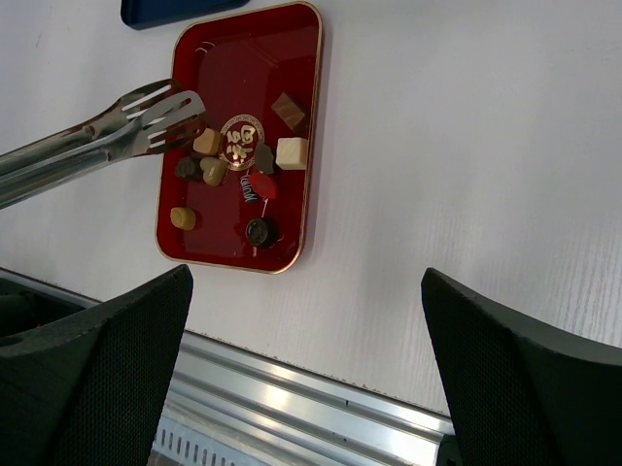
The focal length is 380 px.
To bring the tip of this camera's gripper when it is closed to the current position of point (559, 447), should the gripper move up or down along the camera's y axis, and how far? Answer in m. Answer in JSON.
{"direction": "down", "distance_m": 0.022}

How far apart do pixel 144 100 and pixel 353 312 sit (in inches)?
9.13

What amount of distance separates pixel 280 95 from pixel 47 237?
1.243 feet

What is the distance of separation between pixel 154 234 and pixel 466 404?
37.7 centimetres

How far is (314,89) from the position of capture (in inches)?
12.63

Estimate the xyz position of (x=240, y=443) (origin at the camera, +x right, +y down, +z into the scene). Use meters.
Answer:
(-0.067, 0.195, 0.350)

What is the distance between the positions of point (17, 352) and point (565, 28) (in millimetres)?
341

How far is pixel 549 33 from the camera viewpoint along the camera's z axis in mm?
265

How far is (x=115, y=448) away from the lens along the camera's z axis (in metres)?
0.093

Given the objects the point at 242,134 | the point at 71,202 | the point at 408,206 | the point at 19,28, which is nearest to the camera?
the point at 408,206

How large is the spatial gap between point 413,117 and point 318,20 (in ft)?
0.388

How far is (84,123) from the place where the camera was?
0.915 ft

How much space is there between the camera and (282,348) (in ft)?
1.110

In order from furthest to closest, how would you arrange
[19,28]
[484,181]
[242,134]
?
1. [19,28]
2. [242,134]
3. [484,181]

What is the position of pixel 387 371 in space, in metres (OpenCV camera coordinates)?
(0.059, 0.109, 0.299)

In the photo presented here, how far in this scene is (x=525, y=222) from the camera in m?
0.264

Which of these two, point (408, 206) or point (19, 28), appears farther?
point (19, 28)

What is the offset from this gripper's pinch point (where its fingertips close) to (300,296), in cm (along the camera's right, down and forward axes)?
(-0.7, 3.8, 18.5)

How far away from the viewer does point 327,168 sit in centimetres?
33.0

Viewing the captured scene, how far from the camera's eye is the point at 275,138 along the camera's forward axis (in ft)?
1.154

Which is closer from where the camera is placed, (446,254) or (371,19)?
(446,254)

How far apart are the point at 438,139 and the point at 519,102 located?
60 mm

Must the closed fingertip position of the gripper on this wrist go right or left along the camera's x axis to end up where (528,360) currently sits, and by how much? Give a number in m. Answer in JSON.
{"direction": "right", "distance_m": 0.047}

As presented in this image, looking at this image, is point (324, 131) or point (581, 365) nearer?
point (581, 365)

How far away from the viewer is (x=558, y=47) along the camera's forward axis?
0.262 m

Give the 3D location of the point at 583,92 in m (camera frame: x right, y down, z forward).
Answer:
(0.183, -0.094, 0.254)

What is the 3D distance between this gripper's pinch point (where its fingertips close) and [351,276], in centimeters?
17.1
